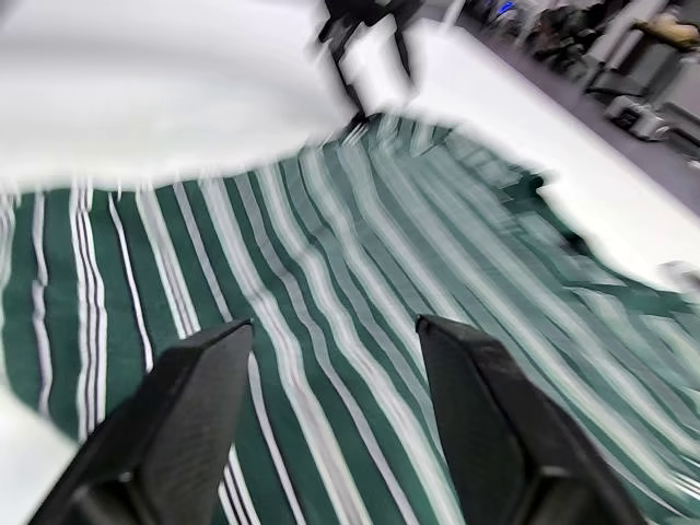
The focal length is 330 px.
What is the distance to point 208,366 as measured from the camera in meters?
0.07

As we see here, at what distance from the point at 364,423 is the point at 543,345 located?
158 mm

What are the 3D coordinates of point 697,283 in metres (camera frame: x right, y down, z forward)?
(0.364, -0.002, 0.341)

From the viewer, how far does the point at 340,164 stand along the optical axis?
0.30 meters

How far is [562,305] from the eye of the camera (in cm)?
27.6

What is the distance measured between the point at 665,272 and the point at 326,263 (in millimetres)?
361

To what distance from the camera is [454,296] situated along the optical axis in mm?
252

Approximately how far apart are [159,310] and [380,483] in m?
0.14

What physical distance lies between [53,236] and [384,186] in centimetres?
24.4

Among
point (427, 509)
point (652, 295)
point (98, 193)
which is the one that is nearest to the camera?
point (427, 509)

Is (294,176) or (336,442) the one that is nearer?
(336,442)

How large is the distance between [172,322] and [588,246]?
381mm

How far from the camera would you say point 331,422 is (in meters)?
0.17

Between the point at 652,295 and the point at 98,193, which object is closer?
the point at 98,193

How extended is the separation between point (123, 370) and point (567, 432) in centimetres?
17.6

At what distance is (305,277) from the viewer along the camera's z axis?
22.0 centimetres

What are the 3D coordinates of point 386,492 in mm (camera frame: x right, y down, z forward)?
(18, 96, 154)

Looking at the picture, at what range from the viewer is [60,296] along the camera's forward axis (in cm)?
16.7

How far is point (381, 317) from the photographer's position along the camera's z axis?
218 mm

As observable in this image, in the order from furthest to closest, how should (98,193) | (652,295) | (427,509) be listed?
(652,295)
(98,193)
(427,509)

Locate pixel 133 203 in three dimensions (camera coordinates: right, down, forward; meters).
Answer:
(-0.137, -0.052, 0.213)

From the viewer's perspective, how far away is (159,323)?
0.575 feet

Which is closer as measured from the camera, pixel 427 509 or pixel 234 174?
pixel 427 509
